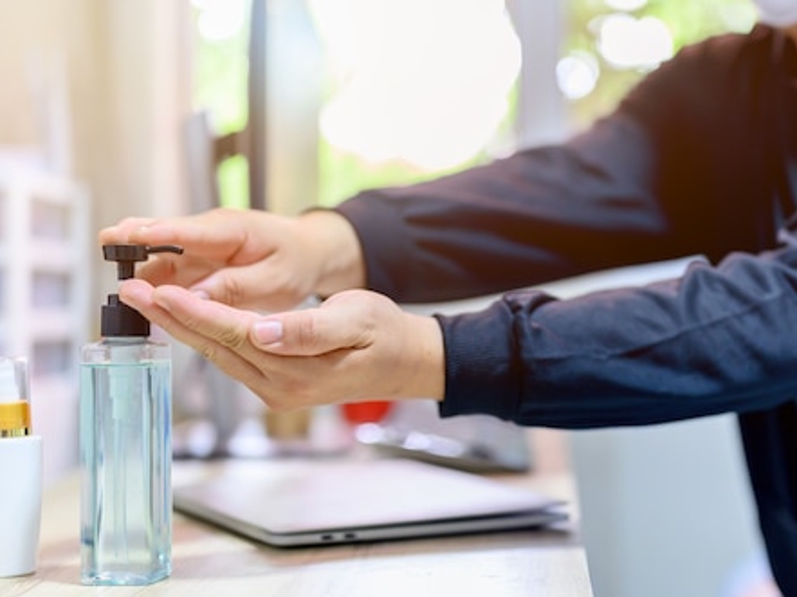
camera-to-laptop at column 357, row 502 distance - 1.29 m.
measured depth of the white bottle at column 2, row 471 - 1.08 m.
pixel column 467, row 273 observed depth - 1.52 m.
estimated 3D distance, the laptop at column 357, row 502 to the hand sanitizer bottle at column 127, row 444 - 0.25 m.
